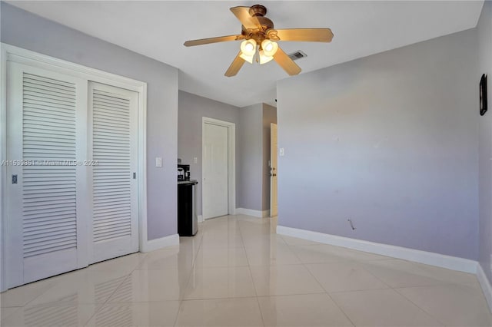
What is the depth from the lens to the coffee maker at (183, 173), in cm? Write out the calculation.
Edges: (183, 164), (183, 181)
True size across the line of sight: about 29.8 cm
Size in the image = 181 - 164 = 17 px
Focal length: about 220 px
Distance = focal length * true size / size in the image = 220 * 29.8 / 17 = 385.6 cm
